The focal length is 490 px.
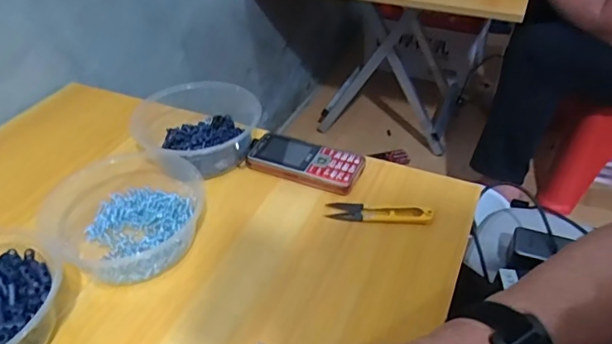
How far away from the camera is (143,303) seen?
0.429 meters

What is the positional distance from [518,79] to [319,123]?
65.0cm

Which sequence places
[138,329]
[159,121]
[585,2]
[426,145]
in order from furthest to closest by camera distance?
[426,145], [585,2], [159,121], [138,329]

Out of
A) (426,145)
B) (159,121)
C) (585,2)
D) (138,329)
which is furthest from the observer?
(426,145)

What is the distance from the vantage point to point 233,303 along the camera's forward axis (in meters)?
0.425

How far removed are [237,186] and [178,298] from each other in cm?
15.3

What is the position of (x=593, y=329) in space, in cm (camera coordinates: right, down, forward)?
(17.5, 9.6, 30.2)

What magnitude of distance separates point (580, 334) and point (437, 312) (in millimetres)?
123

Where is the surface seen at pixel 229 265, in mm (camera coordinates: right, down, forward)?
(-71, 87, 459)

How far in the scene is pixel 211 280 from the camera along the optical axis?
444mm

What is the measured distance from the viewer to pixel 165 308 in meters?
0.423

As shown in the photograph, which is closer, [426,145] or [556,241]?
[556,241]

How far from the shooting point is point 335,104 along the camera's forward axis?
1474mm

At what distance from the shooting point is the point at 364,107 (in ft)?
5.216

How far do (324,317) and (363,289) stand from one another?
4.4cm

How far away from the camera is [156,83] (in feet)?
2.871

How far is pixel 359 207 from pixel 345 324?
14.0 cm

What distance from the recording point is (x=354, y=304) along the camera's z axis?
1.377 ft

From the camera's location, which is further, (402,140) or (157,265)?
(402,140)

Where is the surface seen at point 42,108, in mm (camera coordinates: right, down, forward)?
(-353, -85, 657)

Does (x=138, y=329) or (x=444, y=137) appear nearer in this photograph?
(x=138, y=329)

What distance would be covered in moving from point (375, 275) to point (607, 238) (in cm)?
18.5

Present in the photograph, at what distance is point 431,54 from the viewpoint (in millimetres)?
1622
